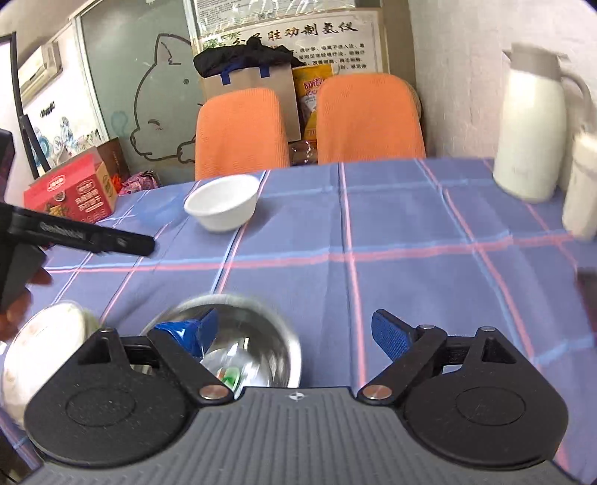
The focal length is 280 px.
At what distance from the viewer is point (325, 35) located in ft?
3.443

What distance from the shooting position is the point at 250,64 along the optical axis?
1017mm

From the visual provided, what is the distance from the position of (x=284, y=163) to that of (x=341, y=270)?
27.32 inches

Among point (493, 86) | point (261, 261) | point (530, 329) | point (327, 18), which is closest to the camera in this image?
point (530, 329)

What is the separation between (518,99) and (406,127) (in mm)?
598

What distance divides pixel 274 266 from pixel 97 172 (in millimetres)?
497

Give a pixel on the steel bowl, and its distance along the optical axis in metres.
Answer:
(258,336), 0.211 metres

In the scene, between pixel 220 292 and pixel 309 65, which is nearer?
pixel 220 292

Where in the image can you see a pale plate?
(41, 340)

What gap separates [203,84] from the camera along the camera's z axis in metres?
1.099

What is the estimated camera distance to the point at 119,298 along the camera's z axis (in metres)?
0.309

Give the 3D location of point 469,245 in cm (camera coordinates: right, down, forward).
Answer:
(20.4, 0.1, 29.1)

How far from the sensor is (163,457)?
0.110ft

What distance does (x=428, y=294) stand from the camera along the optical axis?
24.9 cm

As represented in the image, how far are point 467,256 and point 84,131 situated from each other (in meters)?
2.267

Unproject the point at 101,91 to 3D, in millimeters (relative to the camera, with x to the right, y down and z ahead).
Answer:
(-1308, -1008, 1273)

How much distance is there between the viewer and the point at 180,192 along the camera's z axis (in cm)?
54.9

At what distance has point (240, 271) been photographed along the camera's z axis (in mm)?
320

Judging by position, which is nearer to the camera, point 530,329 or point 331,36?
point 530,329
